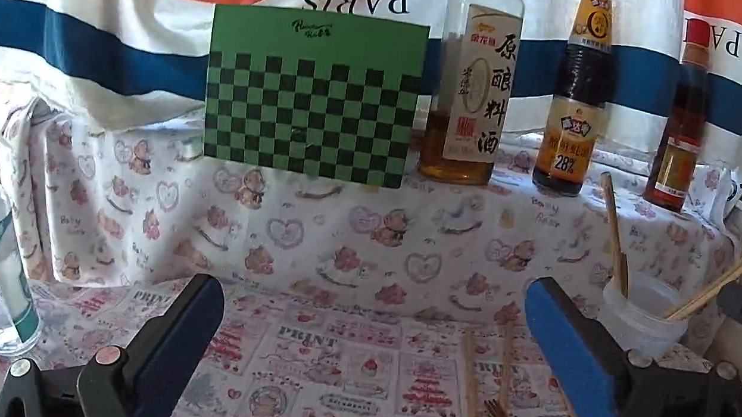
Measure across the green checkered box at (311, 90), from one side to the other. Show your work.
Actual size ≈ 13.0 cm
Edge pixels: (299, 173), (323, 12)
Size in pixels = sqrt((323 - 299)^2 + (173 - 12)^2) = 163 px
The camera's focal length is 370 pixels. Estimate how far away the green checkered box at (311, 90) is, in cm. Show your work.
Distance from the camera = focal length * actual size / size in pixels = 370 * 13.0 / 163 = 29.5 cm
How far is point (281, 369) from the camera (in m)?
0.261
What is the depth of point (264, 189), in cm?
32.1
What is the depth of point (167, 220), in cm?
33.0
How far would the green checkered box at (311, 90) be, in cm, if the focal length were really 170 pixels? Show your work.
Distance from the camera = focal length * actual size / size in pixels = 170 * 13.0 / 163 = 13.6 cm
